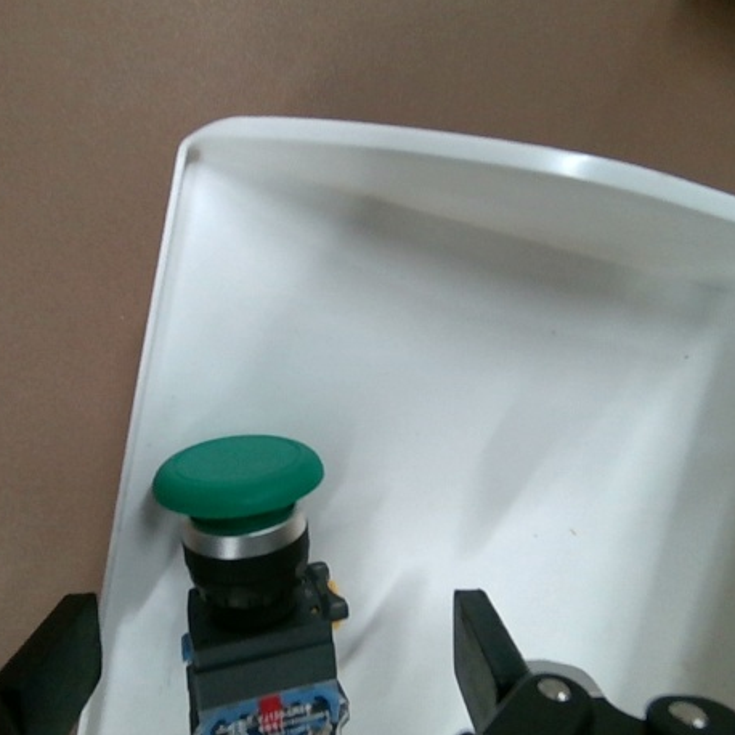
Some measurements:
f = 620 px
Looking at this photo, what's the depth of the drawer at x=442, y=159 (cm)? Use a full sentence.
The depth of the drawer at x=442, y=159 is 11.7 cm.
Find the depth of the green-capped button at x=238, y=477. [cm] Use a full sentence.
In camera coordinates, the green-capped button at x=238, y=477 has a depth of 14.5 cm.
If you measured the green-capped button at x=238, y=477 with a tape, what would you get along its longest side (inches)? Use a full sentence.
The true length of the green-capped button at x=238, y=477, not its pixel size, is 1.6 in.
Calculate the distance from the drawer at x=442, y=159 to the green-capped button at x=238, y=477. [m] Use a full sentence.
A string stretched from the drawer at x=442, y=159 to the green-capped button at x=238, y=477 would measure 0.082 m.
